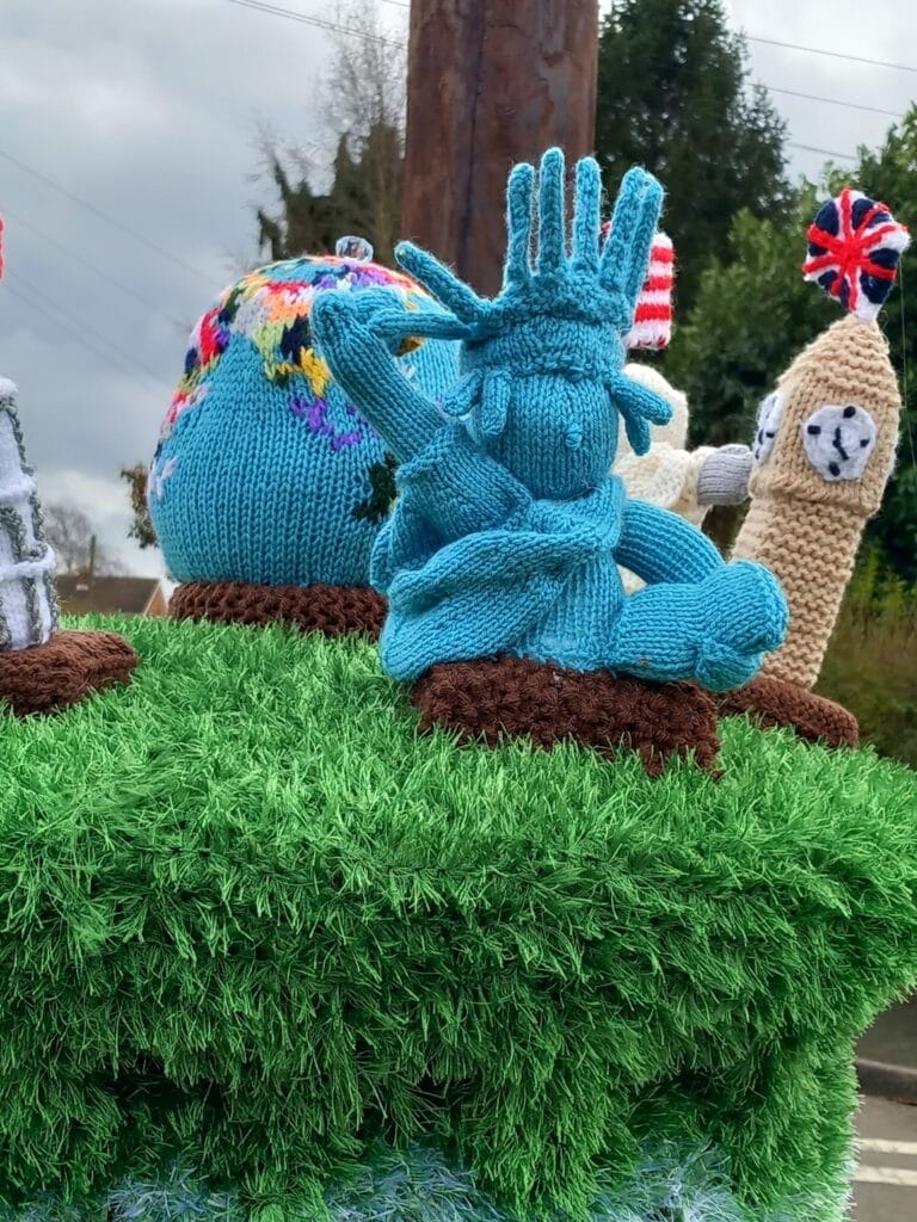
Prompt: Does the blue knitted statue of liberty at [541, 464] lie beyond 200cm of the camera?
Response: No.

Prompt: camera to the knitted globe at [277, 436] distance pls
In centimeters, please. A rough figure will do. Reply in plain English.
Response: Measured from the camera, the knitted globe at [277, 436] is 102cm away.

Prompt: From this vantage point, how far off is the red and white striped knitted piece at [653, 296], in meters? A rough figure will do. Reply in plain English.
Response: In this image, the depth of the red and white striped knitted piece at [653, 296] is roughly 1.09m.

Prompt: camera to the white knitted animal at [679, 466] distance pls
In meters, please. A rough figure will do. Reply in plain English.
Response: The distance between the lens and the white knitted animal at [679, 466] is 1.06m.

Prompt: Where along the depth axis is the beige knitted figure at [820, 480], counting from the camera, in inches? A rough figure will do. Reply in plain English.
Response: The estimated depth of the beige knitted figure at [820, 480] from the camera is 37in.

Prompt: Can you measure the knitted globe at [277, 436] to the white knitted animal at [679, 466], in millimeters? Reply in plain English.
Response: The segment joining the knitted globe at [277, 436] and the white knitted animal at [679, 466] has a length of 219mm.

